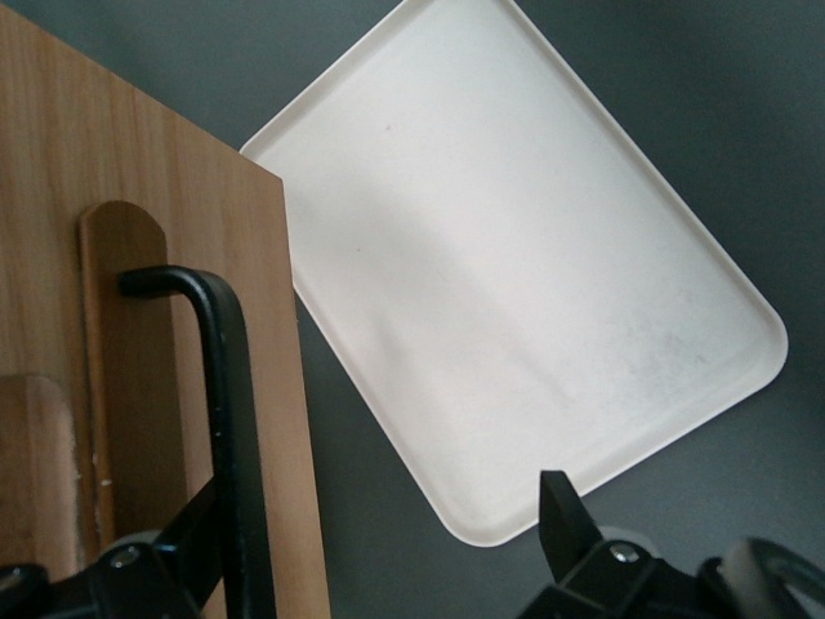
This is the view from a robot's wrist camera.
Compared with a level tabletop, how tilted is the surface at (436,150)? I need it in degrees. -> 0
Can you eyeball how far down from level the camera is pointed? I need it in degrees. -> 73
